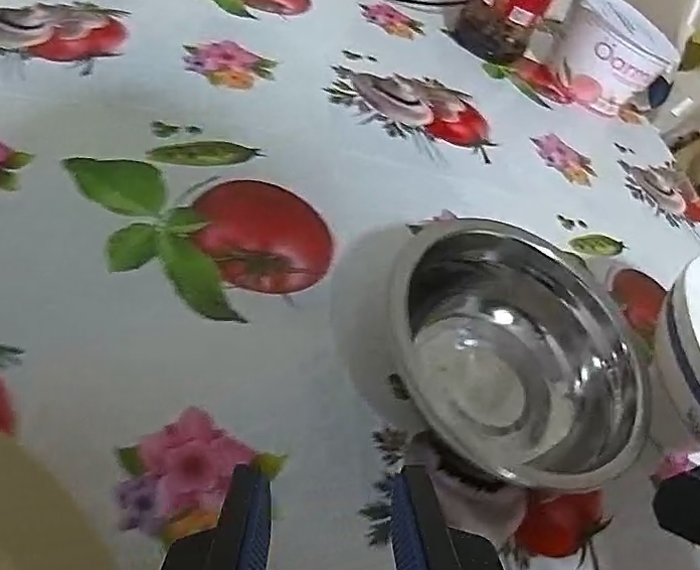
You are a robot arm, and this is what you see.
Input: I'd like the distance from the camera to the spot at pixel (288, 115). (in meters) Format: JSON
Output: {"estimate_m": 0.339}
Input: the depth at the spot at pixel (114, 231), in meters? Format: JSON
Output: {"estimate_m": 0.249}
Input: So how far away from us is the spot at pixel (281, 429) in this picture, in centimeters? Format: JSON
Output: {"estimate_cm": 22.3}
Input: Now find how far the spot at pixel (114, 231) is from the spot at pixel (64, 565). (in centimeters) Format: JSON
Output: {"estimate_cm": 14.7}
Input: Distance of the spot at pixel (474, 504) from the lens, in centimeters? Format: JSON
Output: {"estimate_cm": 23.3}
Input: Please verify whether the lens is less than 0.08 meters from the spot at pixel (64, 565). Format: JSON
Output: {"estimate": false}
